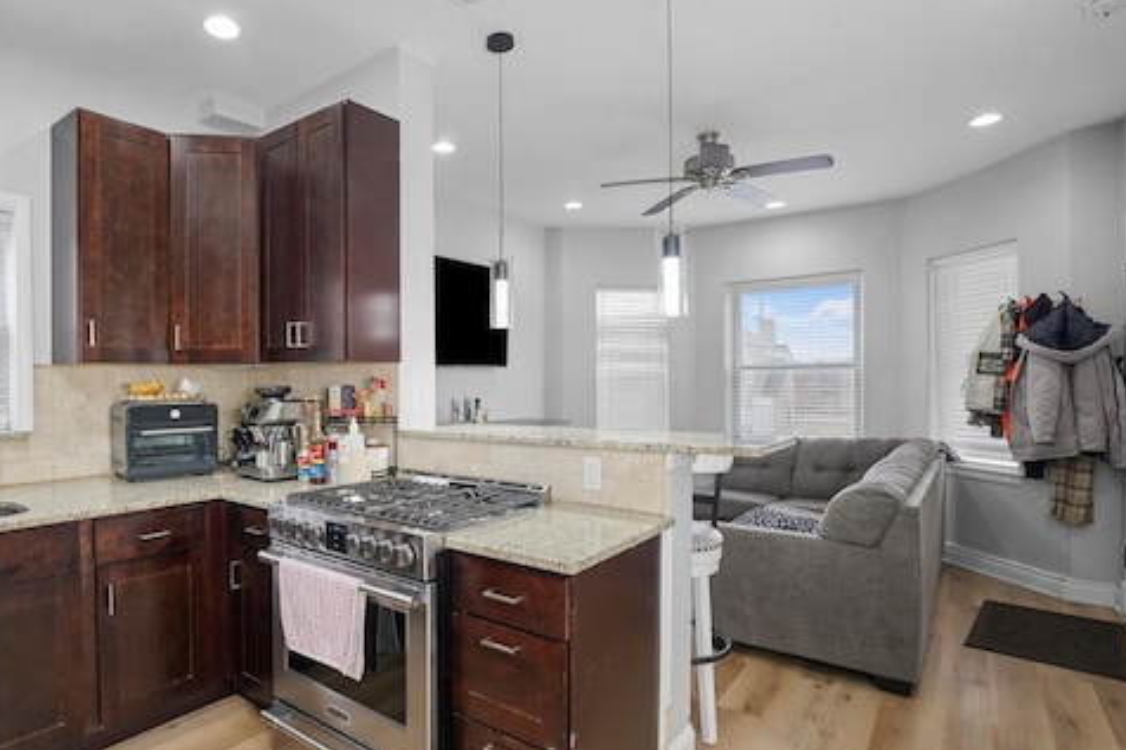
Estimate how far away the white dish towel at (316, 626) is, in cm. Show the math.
Edges: (279, 557), (360, 680)
Actual size ≈ 46.7 cm
Size in the image = sqrt((360 - 279)^2 + (680 - 557)^2) = 147 px
Focal length ≈ 670 px
Depth = focal length * actual size / size in the image = 670 * 46.7 / 147 = 212.9 cm
